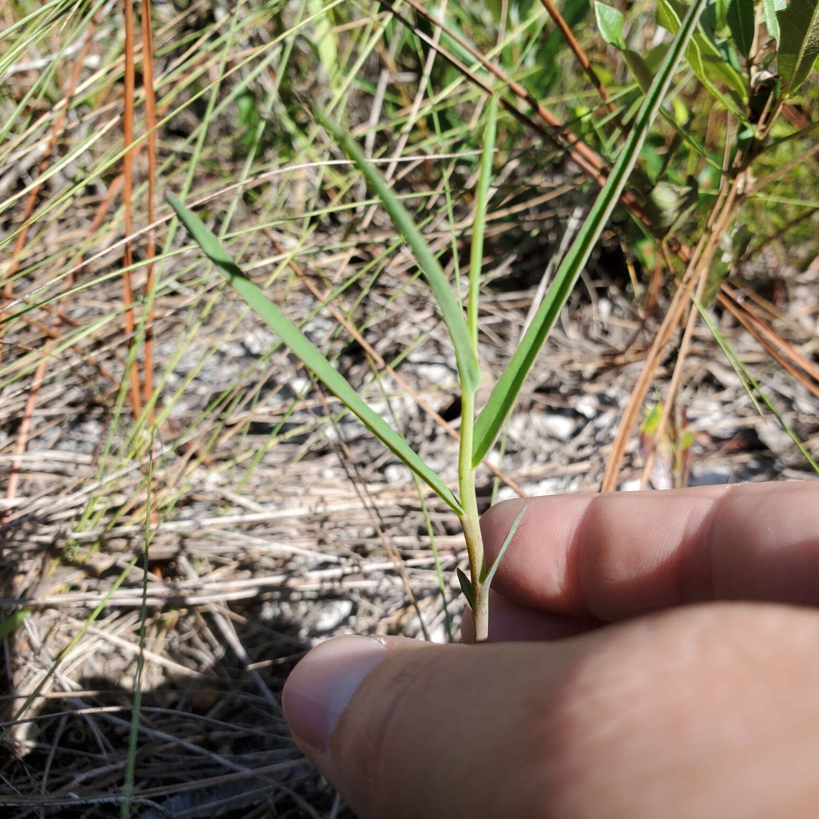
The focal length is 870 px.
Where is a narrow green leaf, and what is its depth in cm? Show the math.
Pixel: (308, 351)
Endpoints: (166, 195), (461, 512)
Span in pixels = sqrt((461 - 166)^2 + (512 - 195)^2) = 433 px
True span: about 5.7 cm
Distance from the camera = focal length * true span / span in pixels = 870 * 5.7 / 433 = 11.5 cm
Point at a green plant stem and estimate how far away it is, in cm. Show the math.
Pixel: (472, 513)
Endpoints: (463, 387), (481, 640)
Span in pixels = sqrt((481 - 463)^2 + (640 - 387)^2) = 254 px
True span: about 4.0 cm
Distance from the camera = focal length * true span / span in pixels = 870 * 4.0 / 254 = 13.7 cm
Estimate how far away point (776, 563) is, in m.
0.161
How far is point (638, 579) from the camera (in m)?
0.178
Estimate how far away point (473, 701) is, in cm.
12.1
